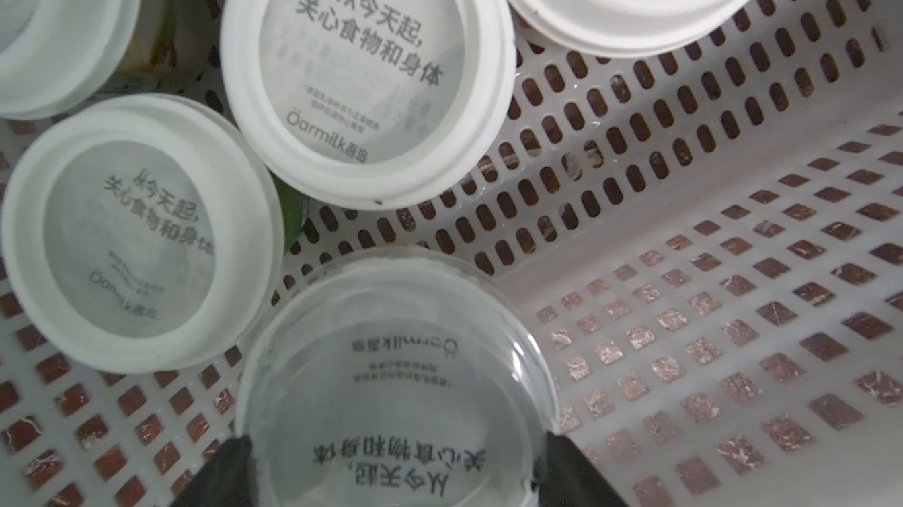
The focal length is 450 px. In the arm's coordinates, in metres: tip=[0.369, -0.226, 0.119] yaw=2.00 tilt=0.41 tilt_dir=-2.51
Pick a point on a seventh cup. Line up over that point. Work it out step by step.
Seventh cup: pixel (399, 410)
Going straight down, the gripper lands at: (393, 454)
Error right in the picture ~ 0.001 m
Error up in the picture ~ 0.013 m
Picture right, in the arm's axes = (cos(yaw), sin(yaw)) = (cos(2.00), sin(2.00)) = (-0.416, 0.909)
Picture up, in the arm's axes = (-sin(yaw), cos(yaw)) = (-0.909, -0.416)
Move = error right * picture right + error up * picture up = 0.001 * (-0.416, 0.909) + 0.013 * (-0.909, -0.416) = (-0.012, -0.004) m
Goal = tip + move = (0.369, -0.226) + (-0.012, -0.004) = (0.357, -0.230) m
Distance to move = sqrt((-0.012)**2 + (-0.004)**2) = 0.013 m
Lined up already (within 0.02 m)? 0.013 < 0.02, so yes
